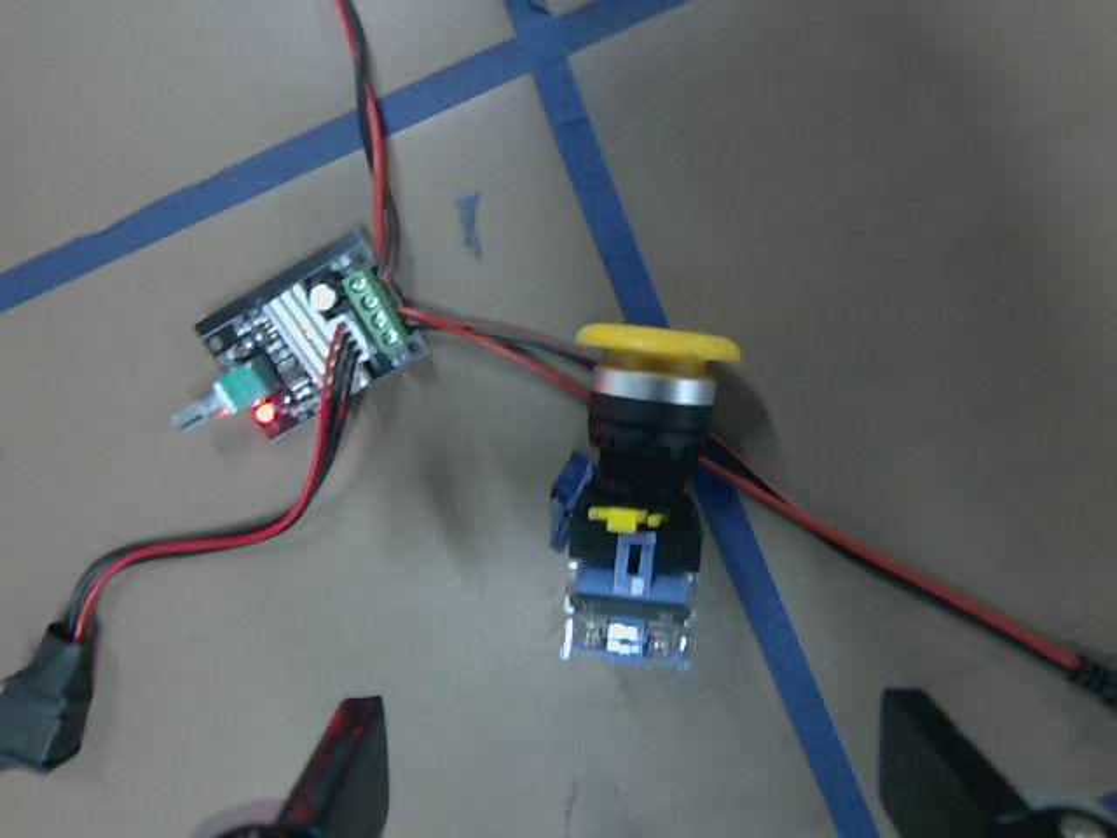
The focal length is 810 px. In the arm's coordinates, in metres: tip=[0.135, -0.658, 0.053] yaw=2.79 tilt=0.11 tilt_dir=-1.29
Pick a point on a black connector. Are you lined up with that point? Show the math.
Black connector: pixel (44, 699)
Going straight down, the gripper lands at: (625, 670)
Gap right in the image ≈ -0.155 m
Gap up in the image ≈ -0.014 m
Image right, in the arm's axes = (cos(yaw), sin(yaw)) = (cos(2.79), sin(2.79)) = (-0.939, 0.344)
Image up, in the arm's axes = (-sin(yaw), cos(yaw)) = (-0.344, -0.939)
Move = gap right × image right + gap up × image up = -0.155 × (-0.939, 0.344) + (-0.014) × (-0.344, -0.939) = (0.150, -0.040) m
New position = tip + move = (0.135, -0.658) + (0.150, -0.040) = (0.285, -0.698) m
Distance to move = √(0.150² + (-0.040)²) = 0.155 m
Lined up (within 0.02 m)? 0.155 ≥ 0.02, so no
